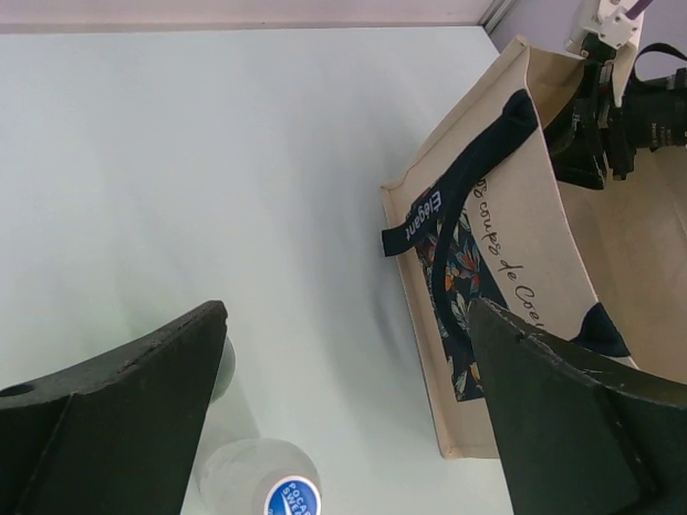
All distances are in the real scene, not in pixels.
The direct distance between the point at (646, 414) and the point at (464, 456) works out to 44.0 centimeters.
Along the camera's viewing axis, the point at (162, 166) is 47.7 centimeters out.
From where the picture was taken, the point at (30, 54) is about 47.4 centimeters away.
